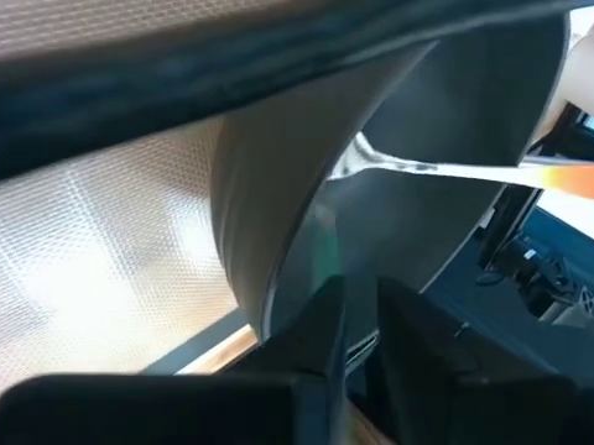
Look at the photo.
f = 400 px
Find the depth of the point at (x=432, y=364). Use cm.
Estimated at 6.4 cm.
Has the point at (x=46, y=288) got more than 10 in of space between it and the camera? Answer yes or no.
No.
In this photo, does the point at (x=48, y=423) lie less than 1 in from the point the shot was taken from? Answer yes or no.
No.
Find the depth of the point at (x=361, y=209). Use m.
0.196 m.
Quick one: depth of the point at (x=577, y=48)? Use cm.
That's 37.1 cm.
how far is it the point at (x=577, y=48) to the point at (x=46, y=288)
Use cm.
I'd say 47.0 cm.
